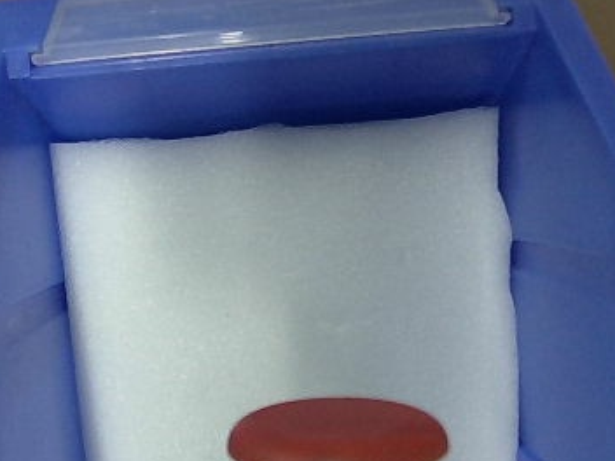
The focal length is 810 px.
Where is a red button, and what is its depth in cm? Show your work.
Position in the image: (324, 451)
Opposite edges: (229, 451), (446, 451)
Apparent size = 446 − 229 = 217 px
Physical size ≈ 3.9 cm
Depth = focal length × physical size / apparent size = 810 × 3.9 / 217 = 14.6 cm
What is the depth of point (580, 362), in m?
0.258
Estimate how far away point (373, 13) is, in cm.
27.3
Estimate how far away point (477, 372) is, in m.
0.319
